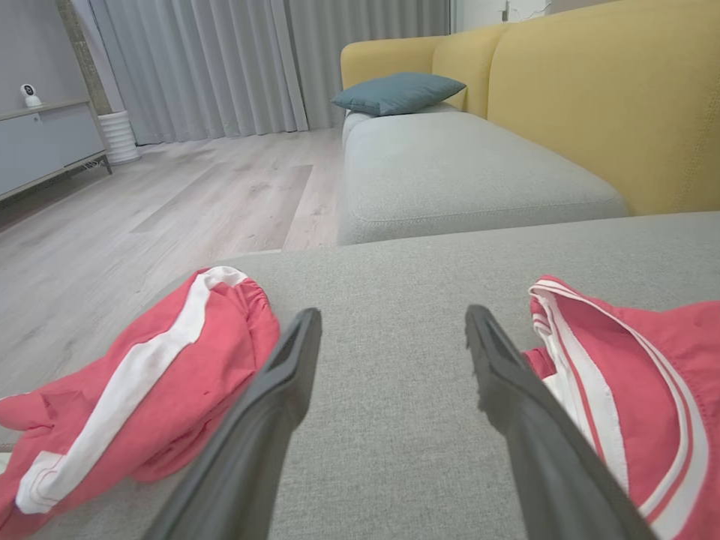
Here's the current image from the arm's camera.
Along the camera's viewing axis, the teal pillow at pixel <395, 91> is 163cm out.
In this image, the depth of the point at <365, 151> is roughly 106cm.
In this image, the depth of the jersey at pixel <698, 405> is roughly 19cm.
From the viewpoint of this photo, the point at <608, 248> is 39cm away.
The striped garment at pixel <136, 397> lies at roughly 23cm from the camera.
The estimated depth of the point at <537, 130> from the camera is 108cm.
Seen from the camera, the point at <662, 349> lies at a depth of 21cm.
